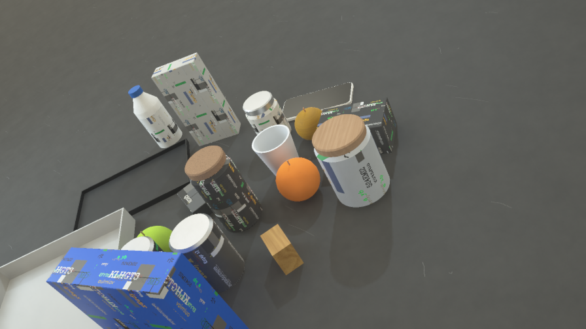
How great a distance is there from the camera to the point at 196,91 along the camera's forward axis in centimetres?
103.3

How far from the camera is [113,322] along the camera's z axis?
2.314 ft

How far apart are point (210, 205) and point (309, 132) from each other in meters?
0.235

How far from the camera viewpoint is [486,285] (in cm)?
61.2

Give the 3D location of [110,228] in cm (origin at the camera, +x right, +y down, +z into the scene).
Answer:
(-36.6, 13.0, 102.1)

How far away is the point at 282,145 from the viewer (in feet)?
2.822

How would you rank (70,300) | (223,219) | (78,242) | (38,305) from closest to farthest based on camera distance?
(70,300) < (223,219) < (38,305) < (78,242)

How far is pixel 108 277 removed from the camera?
2.049 ft

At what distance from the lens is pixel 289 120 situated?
1.052 meters

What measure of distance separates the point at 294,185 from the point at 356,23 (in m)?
0.603

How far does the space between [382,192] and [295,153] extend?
0.614ft

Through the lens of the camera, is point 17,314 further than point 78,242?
No

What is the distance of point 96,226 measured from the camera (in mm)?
1010

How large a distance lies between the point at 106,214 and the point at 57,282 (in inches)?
16.89

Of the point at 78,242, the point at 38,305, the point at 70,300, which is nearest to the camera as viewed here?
the point at 70,300

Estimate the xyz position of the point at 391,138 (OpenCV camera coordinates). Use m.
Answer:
(0.167, -0.045, 0.861)

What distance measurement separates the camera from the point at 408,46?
107.7 centimetres

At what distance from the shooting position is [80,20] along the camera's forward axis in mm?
2479

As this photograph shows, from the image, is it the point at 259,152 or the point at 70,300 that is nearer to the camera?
the point at 70,300

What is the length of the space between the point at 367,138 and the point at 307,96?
1.219ft

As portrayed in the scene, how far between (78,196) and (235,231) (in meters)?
0.528

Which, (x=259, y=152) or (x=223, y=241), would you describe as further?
(x=259, y=152)

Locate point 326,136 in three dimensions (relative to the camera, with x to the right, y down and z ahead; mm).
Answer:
(49, -41, 747)
